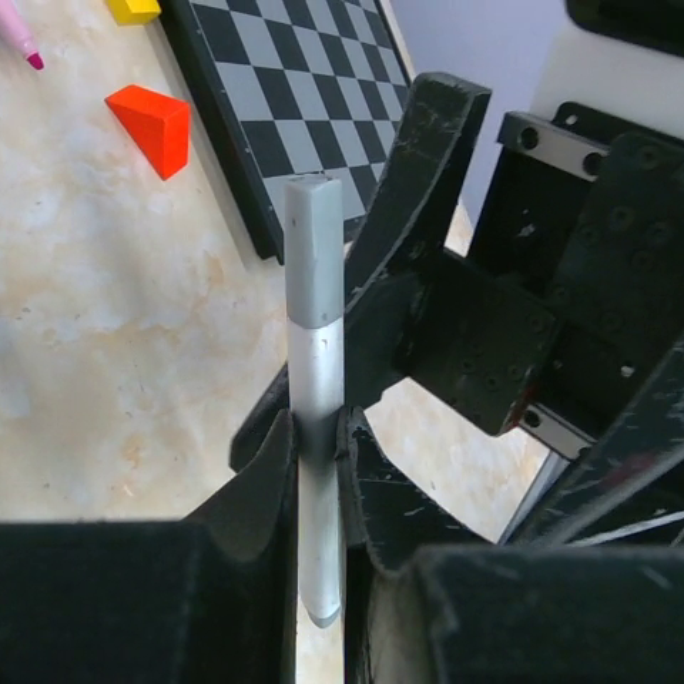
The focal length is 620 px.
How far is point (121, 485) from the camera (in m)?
0.256
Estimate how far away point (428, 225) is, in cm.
17.5
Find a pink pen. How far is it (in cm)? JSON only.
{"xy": [17, 32], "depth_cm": 25.3}
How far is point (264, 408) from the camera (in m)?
0.157
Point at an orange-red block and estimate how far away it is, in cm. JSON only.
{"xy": [156, 114], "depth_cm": 30.5}
